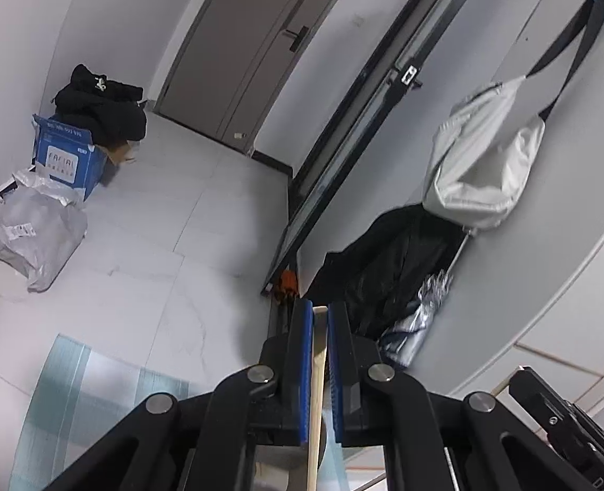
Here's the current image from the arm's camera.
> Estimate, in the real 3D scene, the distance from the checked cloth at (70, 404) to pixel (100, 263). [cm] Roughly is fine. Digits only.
81
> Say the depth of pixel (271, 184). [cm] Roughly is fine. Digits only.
225
